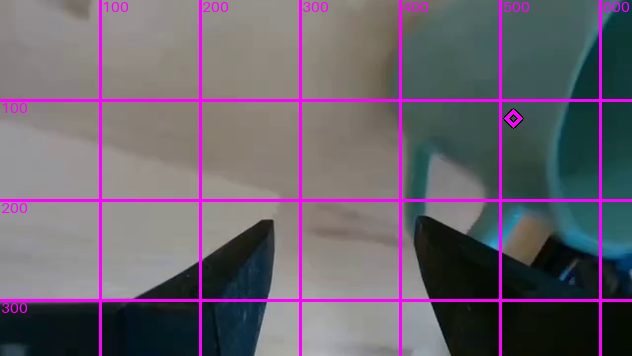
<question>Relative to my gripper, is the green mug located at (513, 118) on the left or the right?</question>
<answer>Right</answer>
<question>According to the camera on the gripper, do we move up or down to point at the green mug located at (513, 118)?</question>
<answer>Up</answer>
